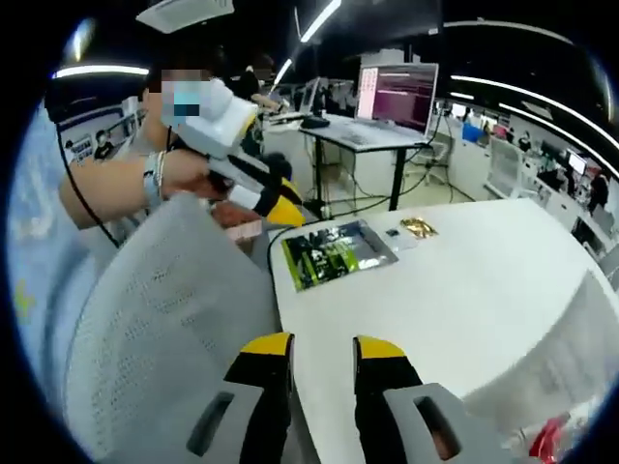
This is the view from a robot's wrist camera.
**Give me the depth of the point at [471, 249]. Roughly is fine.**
~13 inches

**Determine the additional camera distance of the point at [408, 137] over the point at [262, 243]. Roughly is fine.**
~6 inches

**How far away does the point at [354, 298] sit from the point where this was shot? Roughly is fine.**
~10 inches

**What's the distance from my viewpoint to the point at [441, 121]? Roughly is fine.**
~93 inches

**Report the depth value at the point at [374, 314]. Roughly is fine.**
~9 inches

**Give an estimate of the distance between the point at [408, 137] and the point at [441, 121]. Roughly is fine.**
~115 inches

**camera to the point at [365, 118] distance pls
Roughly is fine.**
~25 inches

